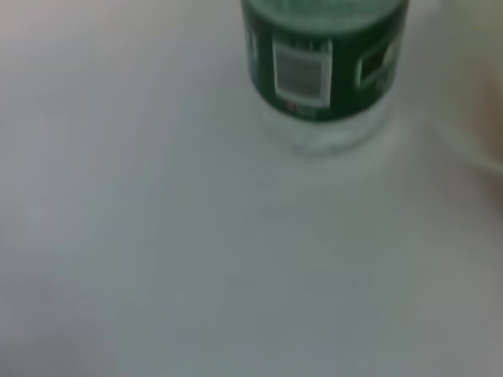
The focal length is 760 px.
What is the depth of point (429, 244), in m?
0.308
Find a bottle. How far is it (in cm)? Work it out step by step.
Pixel: (326, 44)
Edges: (247, 55), (399, 55)
Span in pixels = 399 - 247 = 152 px
Actual span ≈ 5.5 cm
Depth = focal length * actual span / span in pixels = 760 * 5.5 / 152 = 27.5 cm
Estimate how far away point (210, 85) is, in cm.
34.4
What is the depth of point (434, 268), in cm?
30.4
